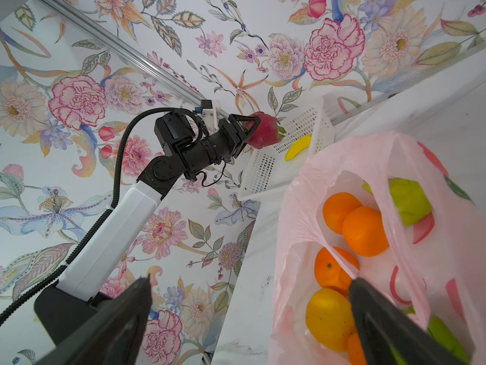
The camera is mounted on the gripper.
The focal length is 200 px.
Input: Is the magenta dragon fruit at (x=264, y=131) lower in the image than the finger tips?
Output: no
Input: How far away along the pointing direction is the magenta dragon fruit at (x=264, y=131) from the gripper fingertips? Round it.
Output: 44 centimeters
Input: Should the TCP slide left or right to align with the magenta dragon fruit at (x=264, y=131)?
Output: right
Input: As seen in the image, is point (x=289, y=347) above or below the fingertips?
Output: below
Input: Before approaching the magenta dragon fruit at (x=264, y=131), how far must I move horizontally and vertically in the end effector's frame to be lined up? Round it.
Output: right 4 centimeters and down 5 centimeters
